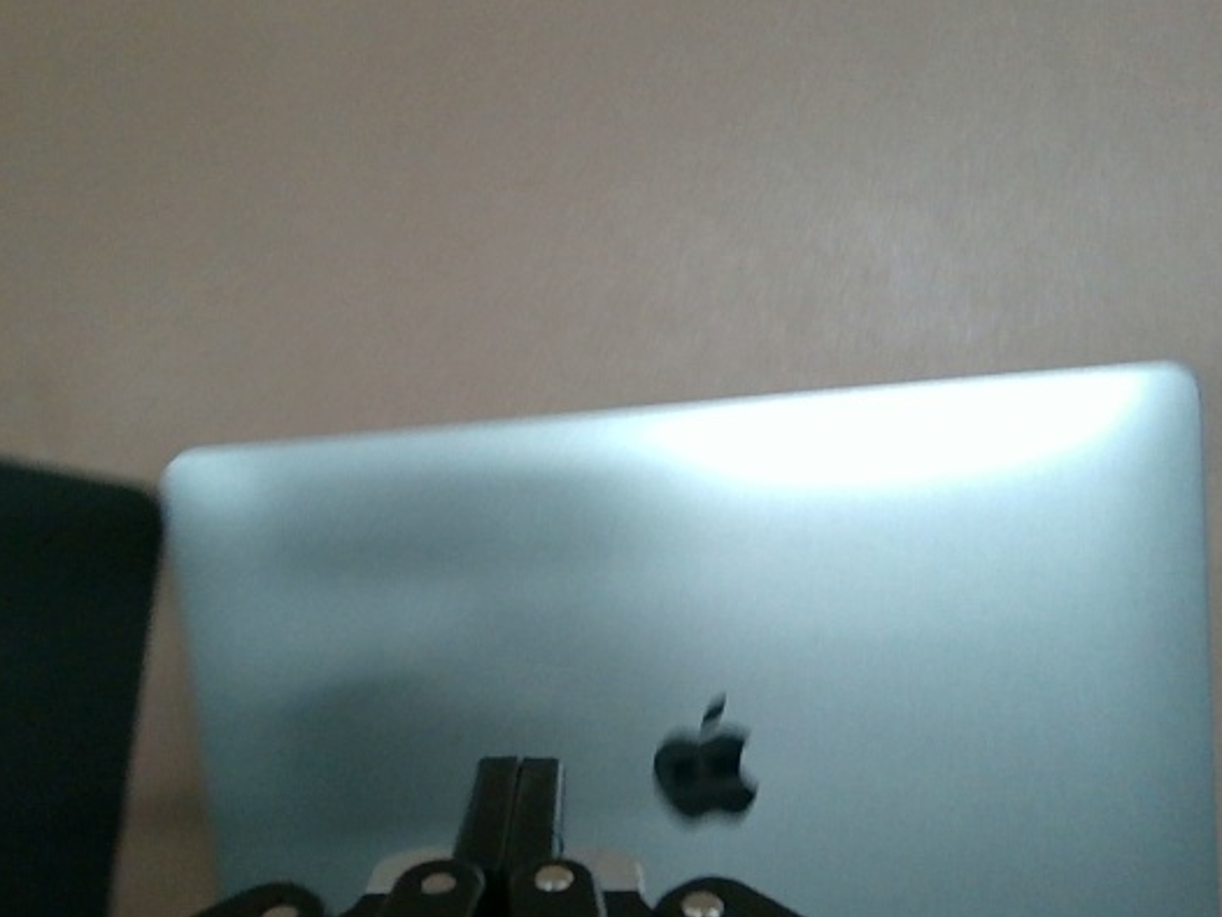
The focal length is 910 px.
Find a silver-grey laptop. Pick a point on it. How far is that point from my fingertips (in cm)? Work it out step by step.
Where the fingertips would meet: at (520, 811), depth ≈ 16.4 cm
Silver-grey laptop: at (925, 587), depth ≈ 26.7 cm
Forward = object depth − fingertip depth = 26.7 − 16.4 = 10.3 cm
Right of the fingertips ≈ 11.4 cm
Down from the fingertips ≈ -2.8 cm
Straight-line distance = √(forward² + right² + down²) = √(10.3² + 11.4² + (-2.8)²) = 15.6 cm
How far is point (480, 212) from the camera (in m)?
0.267
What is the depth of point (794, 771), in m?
0.272
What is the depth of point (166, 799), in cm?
28.5
